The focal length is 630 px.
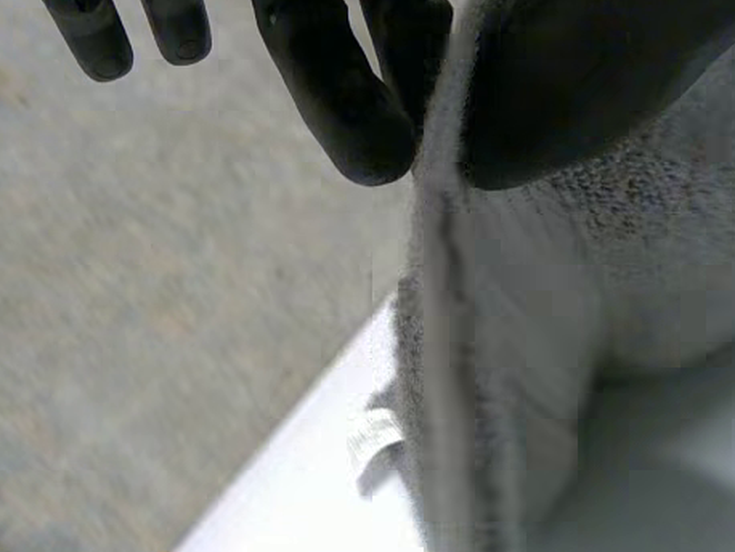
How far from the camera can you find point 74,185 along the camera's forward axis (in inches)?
22.44

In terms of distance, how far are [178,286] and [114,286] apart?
0.057m

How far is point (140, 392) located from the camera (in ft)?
1.955

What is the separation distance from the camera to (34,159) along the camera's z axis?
1.838 feet

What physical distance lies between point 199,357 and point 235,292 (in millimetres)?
69

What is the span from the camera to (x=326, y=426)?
53.7 cm

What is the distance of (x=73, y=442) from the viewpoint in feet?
1.913

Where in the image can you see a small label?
[377,440]

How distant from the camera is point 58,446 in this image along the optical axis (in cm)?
58.0

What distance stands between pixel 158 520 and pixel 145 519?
1.2 cm

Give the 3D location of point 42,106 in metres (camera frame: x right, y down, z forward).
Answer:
(-0.292, -0.153, 0.559)

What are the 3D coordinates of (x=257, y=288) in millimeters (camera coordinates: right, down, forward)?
(-107, 11, 619)

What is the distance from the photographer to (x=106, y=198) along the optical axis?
0.578m

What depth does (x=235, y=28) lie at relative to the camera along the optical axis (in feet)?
1.965

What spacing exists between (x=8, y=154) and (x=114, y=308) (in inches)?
6.50
